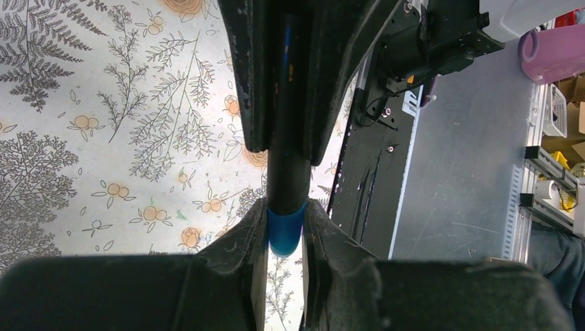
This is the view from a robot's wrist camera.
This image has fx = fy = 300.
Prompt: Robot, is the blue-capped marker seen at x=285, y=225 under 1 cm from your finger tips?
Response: No.

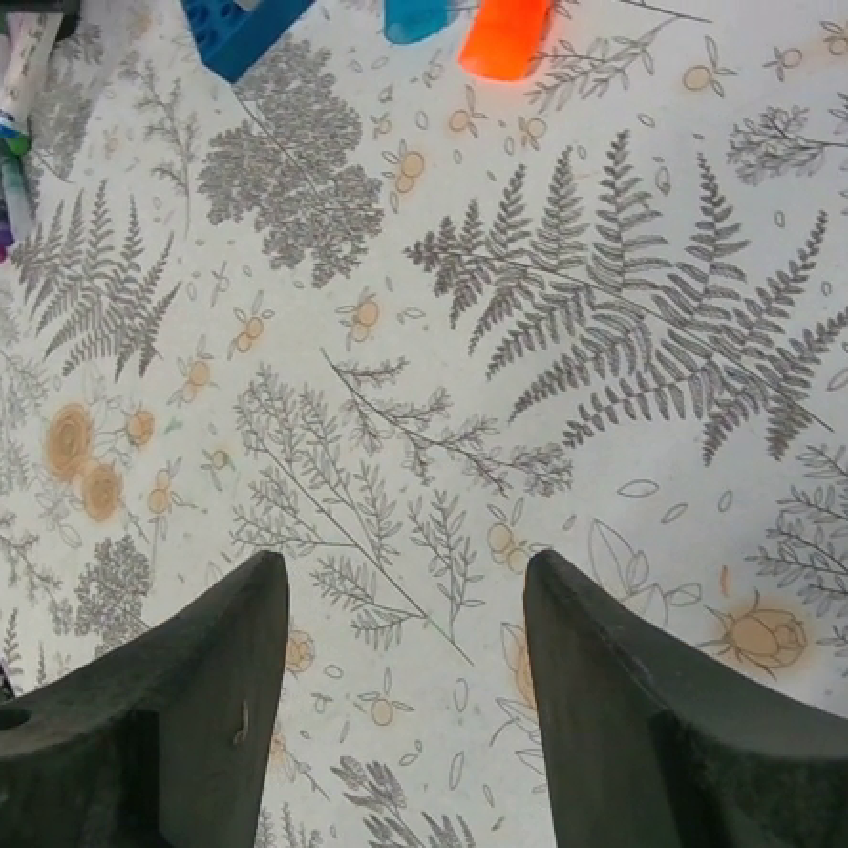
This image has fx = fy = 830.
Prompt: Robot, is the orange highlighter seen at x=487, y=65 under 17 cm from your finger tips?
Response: No.

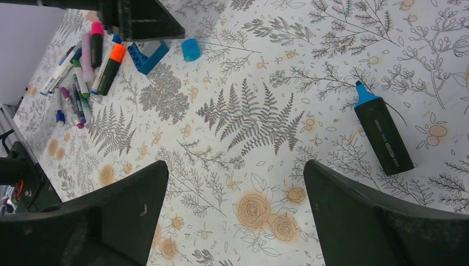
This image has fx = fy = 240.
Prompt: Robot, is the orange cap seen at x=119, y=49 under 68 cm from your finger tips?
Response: Yes.

